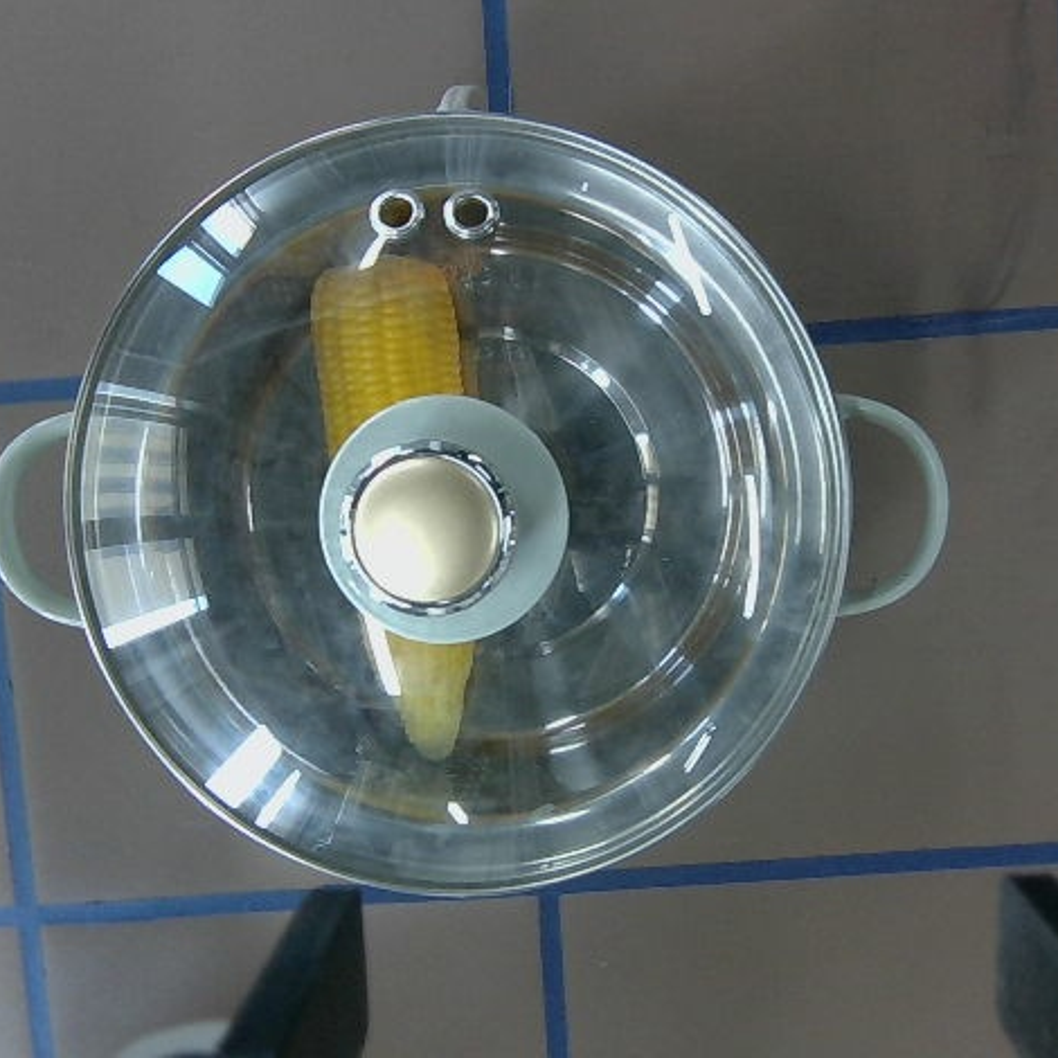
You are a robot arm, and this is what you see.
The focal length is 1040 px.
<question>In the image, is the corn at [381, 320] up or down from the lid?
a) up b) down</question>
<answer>a</answer>
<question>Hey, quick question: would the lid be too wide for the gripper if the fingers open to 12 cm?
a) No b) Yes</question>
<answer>b</answer>
